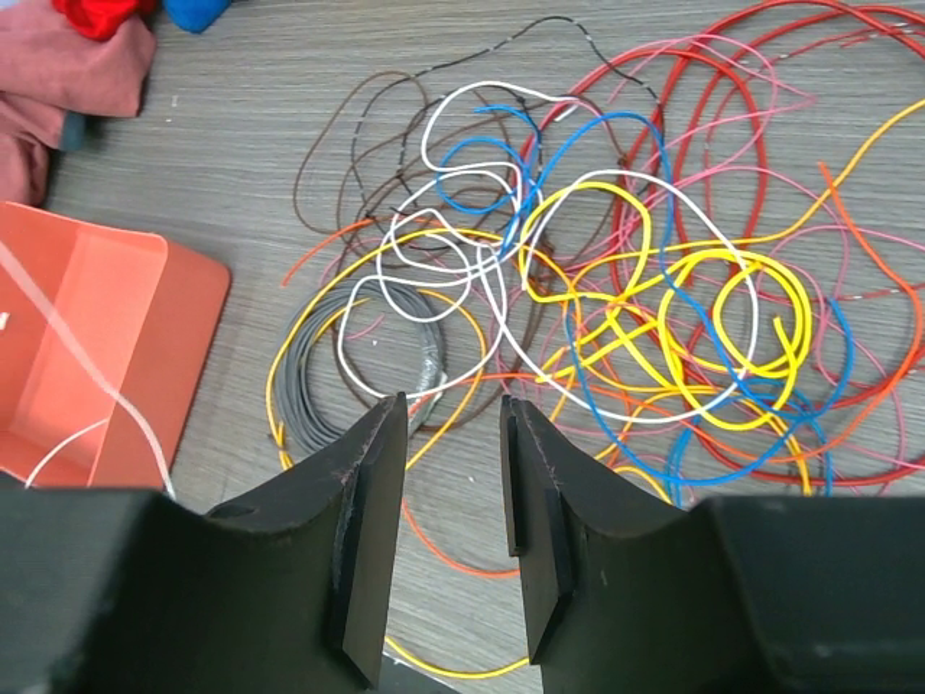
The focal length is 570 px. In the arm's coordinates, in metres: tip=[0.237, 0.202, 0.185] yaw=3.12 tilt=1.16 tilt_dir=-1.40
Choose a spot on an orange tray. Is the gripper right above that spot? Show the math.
Orange tray: pixel (146, 350)
Where the gripper would land: (583, 453)
Error right in the picture ≈ -0.265 m
Error up in the picture ≈ 0.064 m
Picture right, in the arm's axes = (cos(yaw), sin(yaw)) = (cos(3.12), sin(3.12)) = (-1.000, 0.022)
Picture up, in the arm's axes = (-sin(yaw), cos(yaw)) = (-0.022, -1.000)
Move = error right · picture right + error up · picture up = -0.265 · (-1.000, 0.022) + 0.064 · (-0.022, -1.000) = (0.264, -0.070) m
Goal = tip + move = (0.237, 0.202) + (0.264, -0.070) = (0.501, 0.132) m
Length of the move = √(0.264² + (-0.070)²) = 0.273 m
Lined up (within 0.02 m)? 0.273 ≥ 0.02, so no
